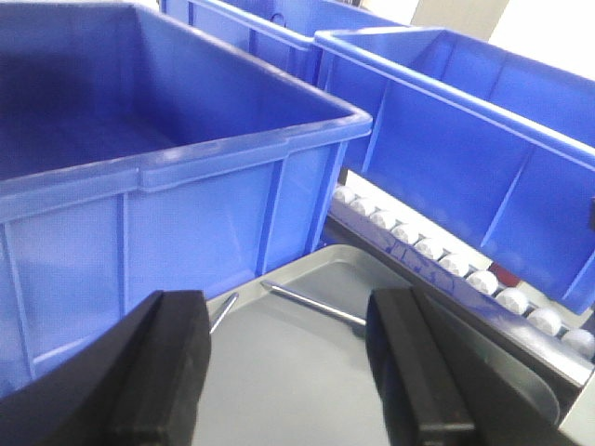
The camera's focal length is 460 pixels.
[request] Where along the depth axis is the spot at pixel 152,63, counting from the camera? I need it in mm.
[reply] 670 mm
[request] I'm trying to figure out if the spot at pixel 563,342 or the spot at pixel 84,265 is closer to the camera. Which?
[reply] the spot at pixel 84,265
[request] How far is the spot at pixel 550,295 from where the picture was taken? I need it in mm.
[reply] 493 mm
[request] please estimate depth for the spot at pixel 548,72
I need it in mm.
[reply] 727 mm
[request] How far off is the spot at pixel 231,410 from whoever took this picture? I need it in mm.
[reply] 335 mm
